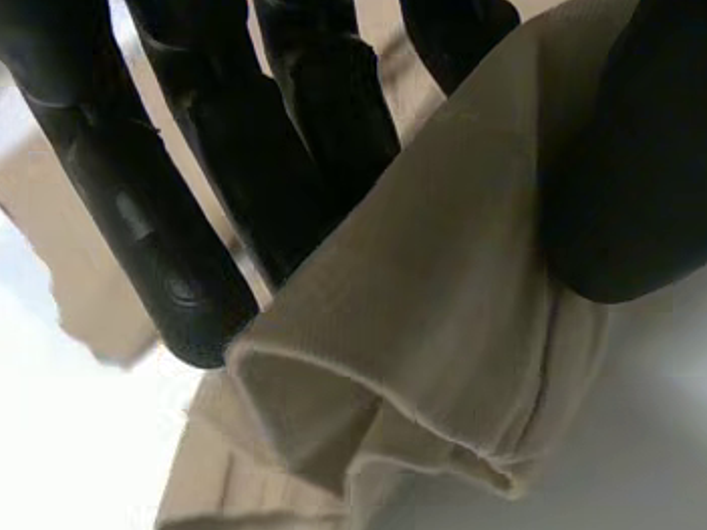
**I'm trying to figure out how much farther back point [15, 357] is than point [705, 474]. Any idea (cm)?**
28.6

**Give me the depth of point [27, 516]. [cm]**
39.6

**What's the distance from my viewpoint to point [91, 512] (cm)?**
37.2

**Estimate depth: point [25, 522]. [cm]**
39.3

